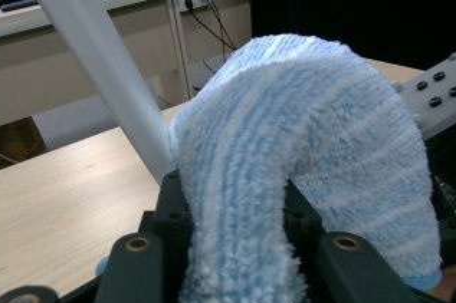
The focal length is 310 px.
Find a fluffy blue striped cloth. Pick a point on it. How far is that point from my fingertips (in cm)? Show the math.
Where the fingertips would meet: at (224, 193), depth ≈ 11.4 cm
Fluffy blue striped cloth: at (298, 118), depth ≈ 8.6 cm
Forward = object depth − fingertip depth = 8.6 − 11.4 = -2.8 cm
Right of the fingertips ≈ 1.8 cm
Down from the fingertips ≈ -2.3 cm
Total distance = √(forward² + right² + down²) = √((-2.8)² + 1.8² + (-2.3)²) = 4.0 cm
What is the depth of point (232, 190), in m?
0.079
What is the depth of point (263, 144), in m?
0.083
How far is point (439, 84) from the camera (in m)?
0.131
